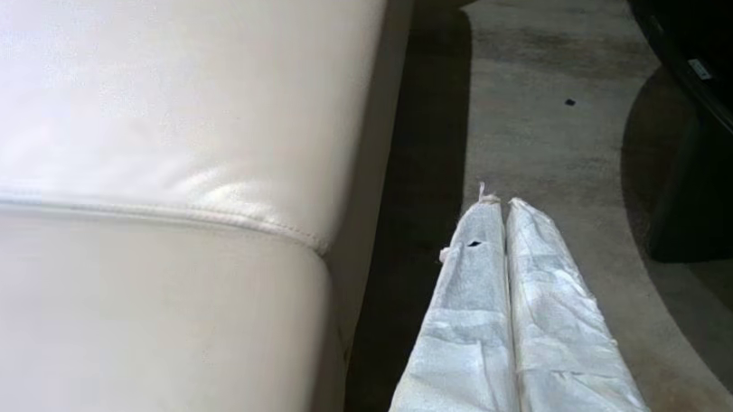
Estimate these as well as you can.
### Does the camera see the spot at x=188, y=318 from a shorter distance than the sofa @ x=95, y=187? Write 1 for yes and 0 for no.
1

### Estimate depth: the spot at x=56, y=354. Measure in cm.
34.1 cm

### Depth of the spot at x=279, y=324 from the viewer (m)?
0.356 m

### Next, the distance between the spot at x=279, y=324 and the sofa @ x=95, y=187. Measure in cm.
16.8 cm

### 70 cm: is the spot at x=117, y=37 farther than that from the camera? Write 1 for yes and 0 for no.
0

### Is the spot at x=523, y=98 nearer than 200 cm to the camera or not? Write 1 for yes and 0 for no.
1

